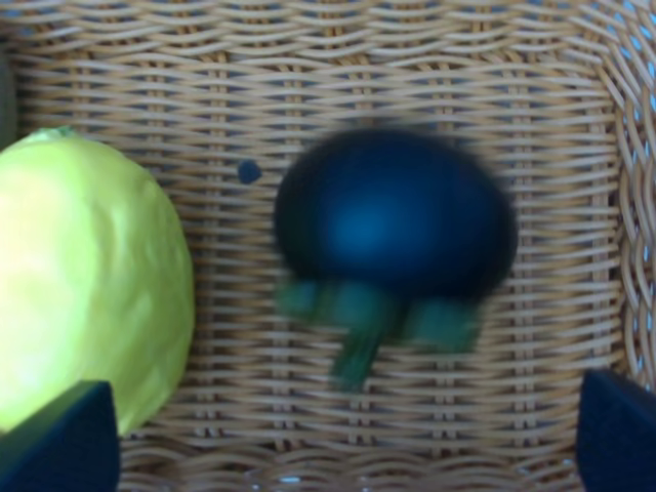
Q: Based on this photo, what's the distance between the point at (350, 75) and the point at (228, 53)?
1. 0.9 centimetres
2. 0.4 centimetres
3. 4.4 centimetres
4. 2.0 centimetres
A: 3
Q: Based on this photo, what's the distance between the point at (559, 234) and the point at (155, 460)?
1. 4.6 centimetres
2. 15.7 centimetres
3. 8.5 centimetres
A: 2
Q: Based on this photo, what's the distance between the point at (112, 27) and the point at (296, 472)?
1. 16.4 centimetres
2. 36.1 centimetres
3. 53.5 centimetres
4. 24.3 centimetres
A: 1
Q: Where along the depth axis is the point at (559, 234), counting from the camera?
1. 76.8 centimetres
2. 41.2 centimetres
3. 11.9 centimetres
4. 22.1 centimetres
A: 4
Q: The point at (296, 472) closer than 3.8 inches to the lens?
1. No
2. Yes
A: 1
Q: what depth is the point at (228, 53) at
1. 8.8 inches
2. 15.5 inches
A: 1
